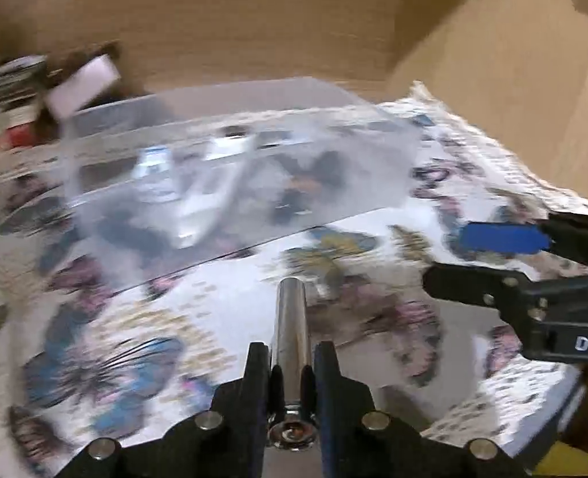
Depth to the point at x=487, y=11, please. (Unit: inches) around 13.4 in
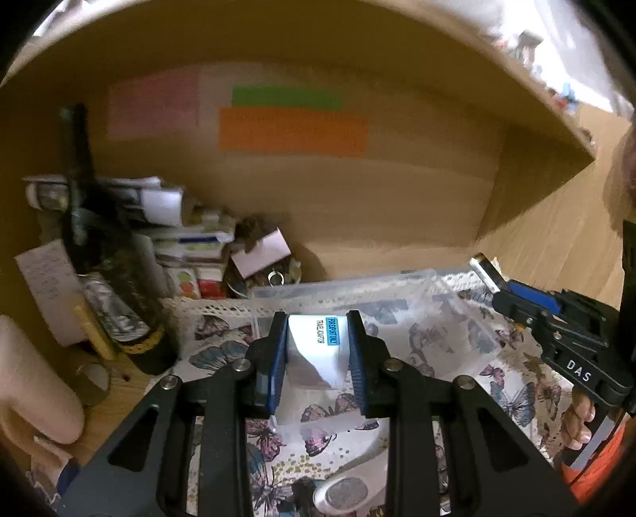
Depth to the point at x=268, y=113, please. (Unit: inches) around 10.7 in
